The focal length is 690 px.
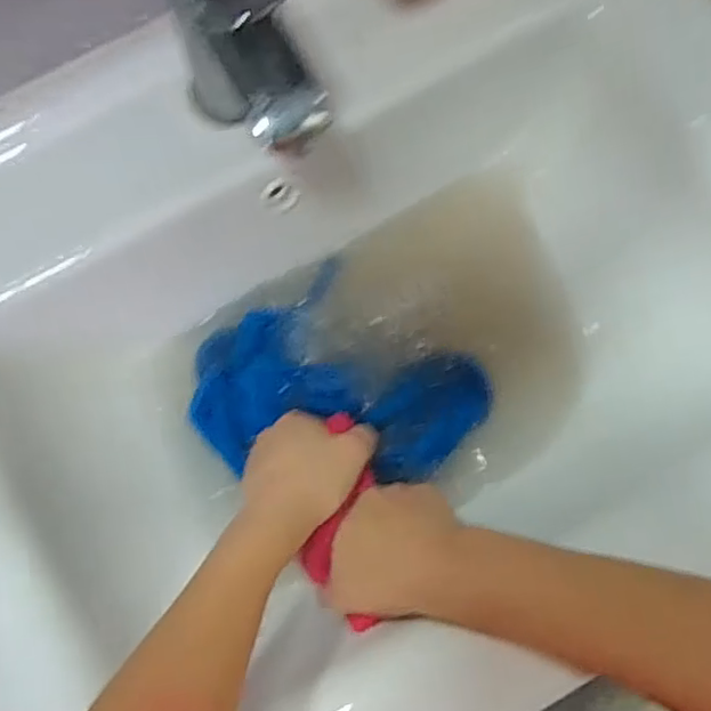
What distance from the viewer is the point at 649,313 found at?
0.471 meters

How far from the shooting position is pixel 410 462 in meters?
0.493

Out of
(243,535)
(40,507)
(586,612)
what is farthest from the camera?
(40,507)

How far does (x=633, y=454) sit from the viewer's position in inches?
17.74

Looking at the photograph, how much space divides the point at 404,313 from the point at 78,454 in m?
0.255

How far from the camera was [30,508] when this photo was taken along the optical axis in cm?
42.7

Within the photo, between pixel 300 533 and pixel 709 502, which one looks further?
pixel 709 502

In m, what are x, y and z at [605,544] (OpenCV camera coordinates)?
(0.161, 0.125, 0.427)

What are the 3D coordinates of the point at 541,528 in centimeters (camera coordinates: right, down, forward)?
(12.6, 12.1, 45.1)

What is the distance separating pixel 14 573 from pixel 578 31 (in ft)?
1.646

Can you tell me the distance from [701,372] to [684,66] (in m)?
0.192

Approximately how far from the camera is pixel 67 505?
1.468ft

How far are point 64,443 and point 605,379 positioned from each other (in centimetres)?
37.4

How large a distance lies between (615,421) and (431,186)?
214 mm

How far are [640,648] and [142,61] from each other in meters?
0.468

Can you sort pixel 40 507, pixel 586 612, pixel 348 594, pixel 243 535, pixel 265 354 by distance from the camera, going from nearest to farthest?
pixel 586 612, pixel 243 535, pixel 348 594, pixel 40 507, pixel 265 354

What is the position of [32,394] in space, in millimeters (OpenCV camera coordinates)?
(-212, 30, 453)

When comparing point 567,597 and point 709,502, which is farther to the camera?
point 709,502

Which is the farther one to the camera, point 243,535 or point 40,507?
point 40,507

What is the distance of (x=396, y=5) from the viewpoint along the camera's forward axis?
0.493 meters

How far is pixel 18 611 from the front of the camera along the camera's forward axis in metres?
0.397

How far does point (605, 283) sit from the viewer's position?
1.609 ft

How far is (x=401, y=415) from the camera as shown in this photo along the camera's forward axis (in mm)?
506
